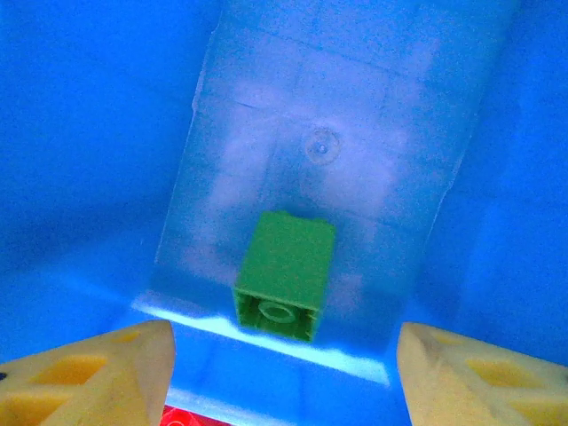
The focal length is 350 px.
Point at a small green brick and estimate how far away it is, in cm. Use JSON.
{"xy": [287, 275], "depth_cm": 13.3}
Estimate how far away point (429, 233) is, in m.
0.167
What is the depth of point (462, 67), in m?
0.155
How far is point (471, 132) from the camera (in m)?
0.160
